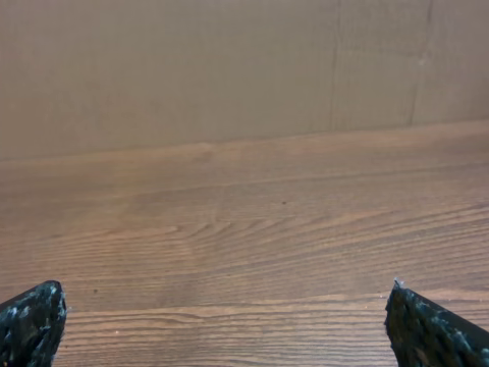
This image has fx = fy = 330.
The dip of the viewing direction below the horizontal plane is 30°.
